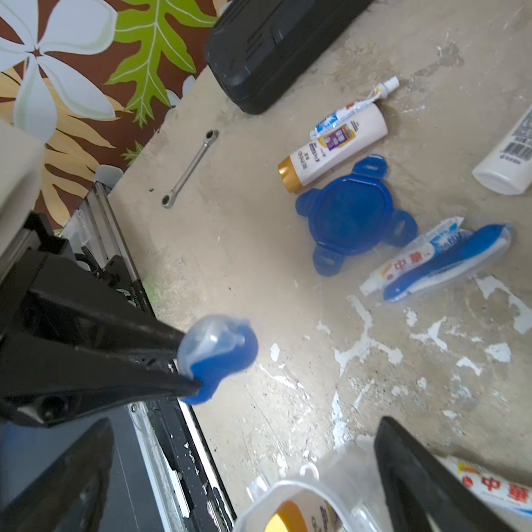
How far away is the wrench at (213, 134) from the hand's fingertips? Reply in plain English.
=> 44.7 cm from the fingertips.
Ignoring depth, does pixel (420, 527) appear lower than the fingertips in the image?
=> Yes.
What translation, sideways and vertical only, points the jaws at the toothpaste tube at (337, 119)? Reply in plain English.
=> Translate 10.6 cm right and 7.4 cm up.
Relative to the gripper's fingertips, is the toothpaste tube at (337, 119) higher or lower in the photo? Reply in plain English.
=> The toothpaste tube at (337, 119) is higher in the photo.
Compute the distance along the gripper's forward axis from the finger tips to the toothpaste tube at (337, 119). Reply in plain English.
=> Around 31.4 cm forward.
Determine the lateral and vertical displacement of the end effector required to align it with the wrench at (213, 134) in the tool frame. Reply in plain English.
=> You'd move 4.9 cm left and 5.0 cm up.
